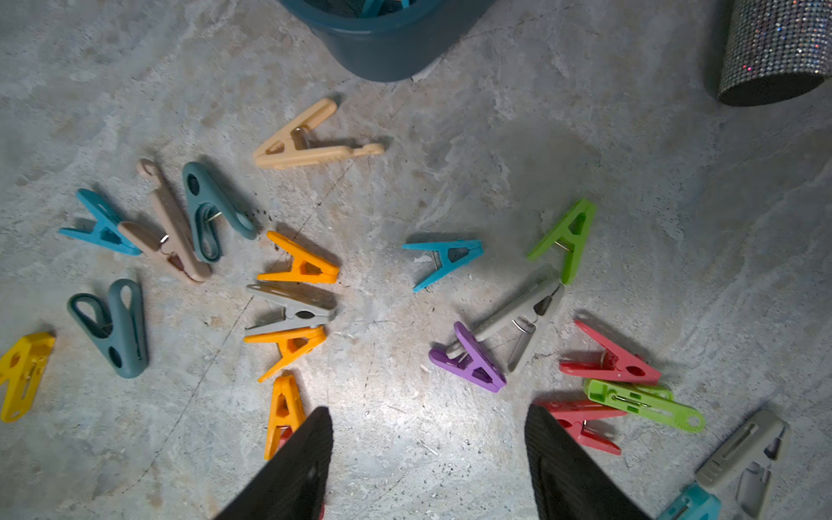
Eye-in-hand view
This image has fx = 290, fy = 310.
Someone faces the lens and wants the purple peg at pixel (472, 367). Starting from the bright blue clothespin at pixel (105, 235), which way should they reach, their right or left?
Left.
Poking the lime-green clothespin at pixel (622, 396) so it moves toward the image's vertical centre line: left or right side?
Right.
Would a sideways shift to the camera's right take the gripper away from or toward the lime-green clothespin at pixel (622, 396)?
Toward.
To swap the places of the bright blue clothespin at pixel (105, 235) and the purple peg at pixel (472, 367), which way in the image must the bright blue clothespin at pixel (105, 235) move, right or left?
Right.
